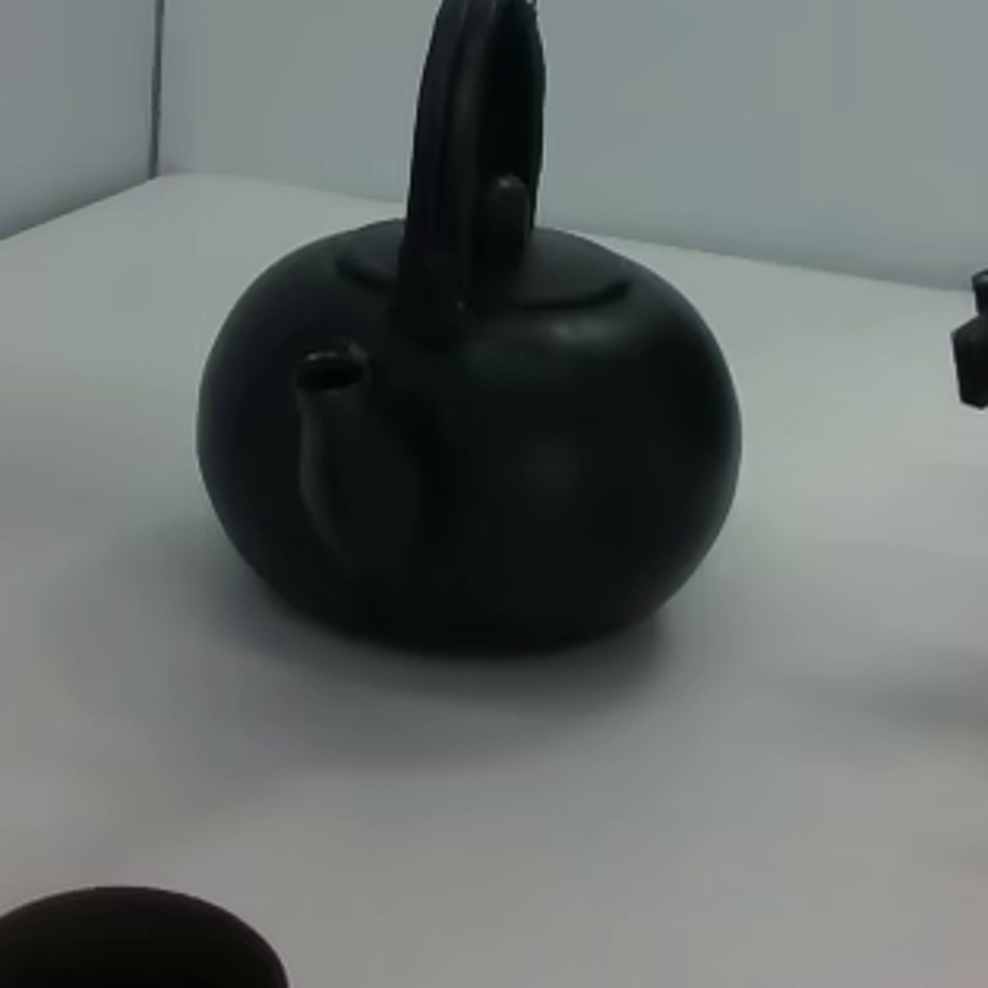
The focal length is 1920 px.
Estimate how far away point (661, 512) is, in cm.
44.0
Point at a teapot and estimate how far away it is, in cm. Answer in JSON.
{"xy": [475, 434], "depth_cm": 42.2}
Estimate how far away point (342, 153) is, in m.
0.914
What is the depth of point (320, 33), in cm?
90.1
